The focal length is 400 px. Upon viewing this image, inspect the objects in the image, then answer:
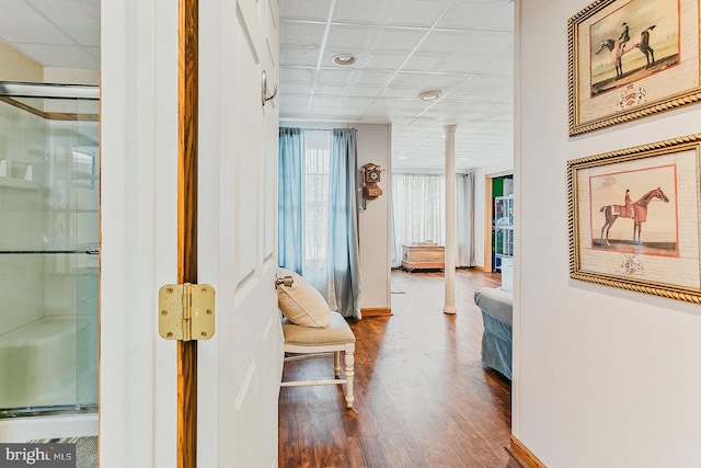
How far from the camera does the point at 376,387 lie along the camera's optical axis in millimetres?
2908

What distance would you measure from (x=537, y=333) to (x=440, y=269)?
7.82 metres

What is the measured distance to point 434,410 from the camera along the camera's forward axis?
101 inches

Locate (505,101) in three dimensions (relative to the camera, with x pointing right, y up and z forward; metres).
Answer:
(1.63, 1.40, 4.17)

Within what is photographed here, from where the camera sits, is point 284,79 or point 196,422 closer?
point 196,422

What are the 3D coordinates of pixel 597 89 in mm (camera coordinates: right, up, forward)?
(914, 535, 1464)

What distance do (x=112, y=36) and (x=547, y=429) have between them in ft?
6.77

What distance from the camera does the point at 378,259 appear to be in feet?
16.9

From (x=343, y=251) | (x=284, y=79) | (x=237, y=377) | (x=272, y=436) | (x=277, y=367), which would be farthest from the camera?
(x=343, y=251)

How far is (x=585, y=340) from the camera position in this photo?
1543mm

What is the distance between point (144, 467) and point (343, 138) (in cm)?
465

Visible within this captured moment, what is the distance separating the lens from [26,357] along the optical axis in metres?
0.88

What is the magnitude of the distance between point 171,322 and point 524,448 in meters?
1.91

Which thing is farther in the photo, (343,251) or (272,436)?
(343,251)

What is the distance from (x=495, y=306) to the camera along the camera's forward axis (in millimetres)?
3078

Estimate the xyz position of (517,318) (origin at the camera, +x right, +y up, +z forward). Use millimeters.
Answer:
(840, -424, 1990)

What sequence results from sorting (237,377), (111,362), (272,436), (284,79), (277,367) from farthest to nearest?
(284,79) > (277,367) > (272,436) > (237,377) > (111,362)

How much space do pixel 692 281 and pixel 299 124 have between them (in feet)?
14.7

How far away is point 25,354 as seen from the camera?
883 millimetres

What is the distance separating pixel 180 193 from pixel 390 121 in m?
4.59

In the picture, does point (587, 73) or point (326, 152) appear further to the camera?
point (326, 152)

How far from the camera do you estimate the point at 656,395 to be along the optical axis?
1.25m

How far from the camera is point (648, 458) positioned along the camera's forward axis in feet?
4.19
